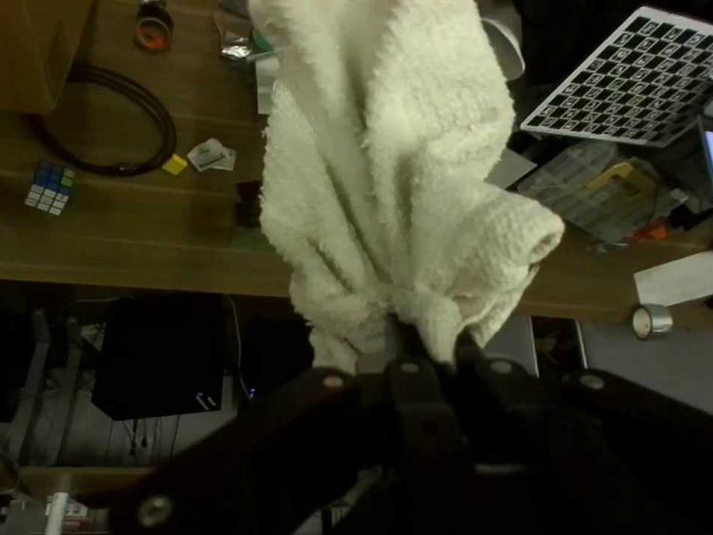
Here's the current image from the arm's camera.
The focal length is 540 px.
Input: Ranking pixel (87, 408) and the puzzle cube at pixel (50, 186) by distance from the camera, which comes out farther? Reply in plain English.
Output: Pixel (87, 408) is the more distant one.
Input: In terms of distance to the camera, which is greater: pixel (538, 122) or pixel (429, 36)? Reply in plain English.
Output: Pixel (538, 122) sits farther back.
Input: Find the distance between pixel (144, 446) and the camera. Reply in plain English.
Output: Close to 274.9 cm.
